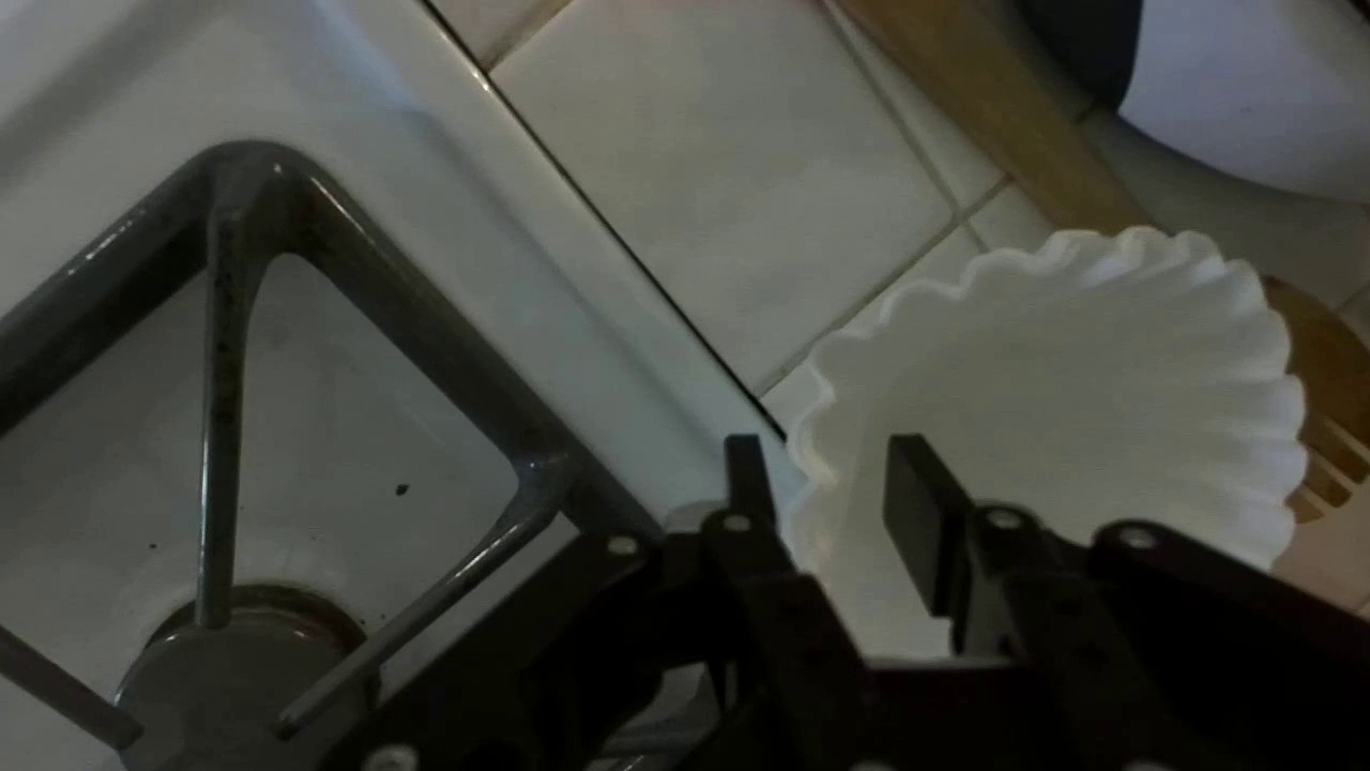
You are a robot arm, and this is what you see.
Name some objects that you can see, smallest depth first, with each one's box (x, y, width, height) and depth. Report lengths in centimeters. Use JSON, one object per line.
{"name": "black and white object", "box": [1020, 0, 350, 201], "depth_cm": 18.9}
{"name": "wooden slotted spatula", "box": [838, 0, 532, 521], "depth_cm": 21.1}
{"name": "white gas stove", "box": [0, 0, 801, 771], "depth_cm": 23.3}

